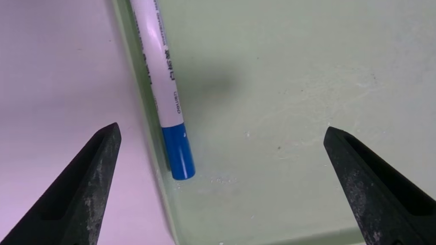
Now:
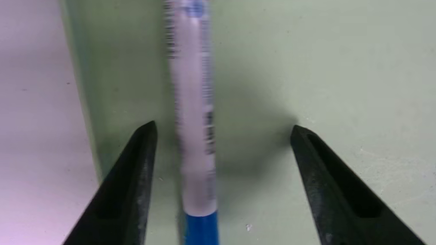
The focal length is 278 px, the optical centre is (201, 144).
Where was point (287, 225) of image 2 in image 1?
[276, 127]
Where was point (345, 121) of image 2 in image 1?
[302, 43]
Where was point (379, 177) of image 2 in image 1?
[334, 82]
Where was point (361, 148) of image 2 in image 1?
[317, 62]
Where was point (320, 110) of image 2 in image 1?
[284, 38]
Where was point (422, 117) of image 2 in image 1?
[353, 34]
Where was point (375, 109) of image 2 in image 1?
[320, 32]
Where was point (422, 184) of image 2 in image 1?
[365, 83]
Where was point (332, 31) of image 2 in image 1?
out of view
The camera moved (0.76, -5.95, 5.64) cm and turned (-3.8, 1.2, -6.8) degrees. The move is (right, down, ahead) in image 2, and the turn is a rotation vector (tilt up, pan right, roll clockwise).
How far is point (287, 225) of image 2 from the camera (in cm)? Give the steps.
Same point in image 1: (276, 127)
Lens distortion: small
Corrected for the turn = (276, 127) rotated by (3.8, -1.2, 6.8) degrees = (273, 117)
Parallax in y = 117 - 225 = -108 px
Pixels from centre = 117 - 144 = -27 px
Depth = (focal length * move down - pixels from centre * move ahead) / parallax = (278 * (-5.95) - (-27) * 5.64) / (-108) = (-1654.1 - (-152.28)) / (-108) = -1501.82 / (-108) = 13.9 cm
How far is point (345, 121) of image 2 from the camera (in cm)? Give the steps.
Same point in image 1: (302, 43)
Lens distortion: small
Corrected for the turn = (302, 43) rotated by (3.8, -1.2, 6.8) degrees = (310, 35)
Parallax in y = 35 - 121 = -86 px
Pixels from centre = 35 - 144 = -109 px
Depth = (focal length * move down - pixels from centre * move ahead) / parallax = (278 * (-5.95) - (-109) * 5.64) / (-86) = (-1654.1 - (-614.76)) / (-86) = -1039.34 / (-86) = 12.1 cm
